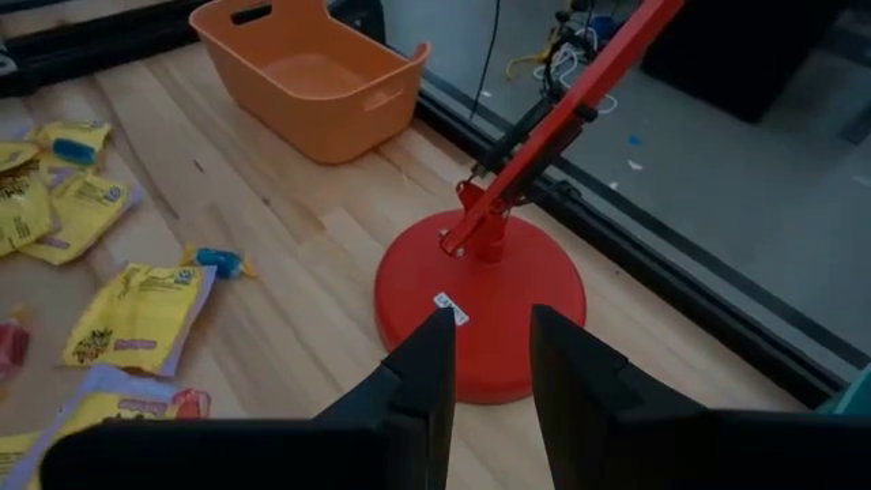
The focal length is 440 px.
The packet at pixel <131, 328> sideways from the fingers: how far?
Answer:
I'd say 207 mm to the left.
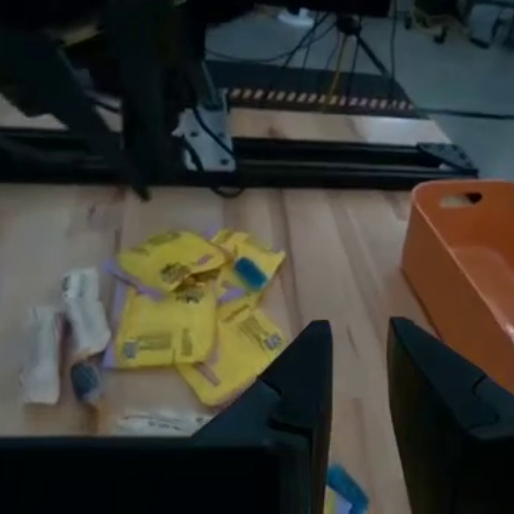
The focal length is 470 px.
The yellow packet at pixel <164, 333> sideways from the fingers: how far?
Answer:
I'd say 111 mm to the left.
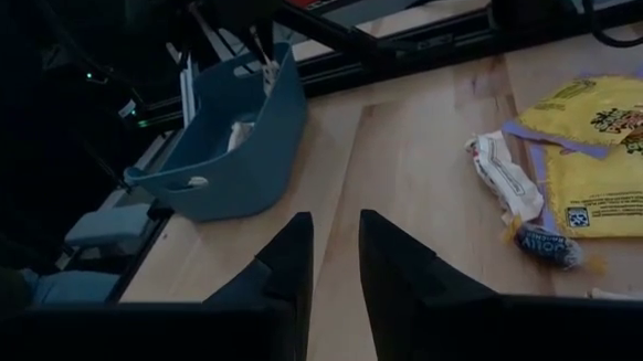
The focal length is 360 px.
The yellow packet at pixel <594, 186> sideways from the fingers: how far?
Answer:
I'd say 163 mm to the right.
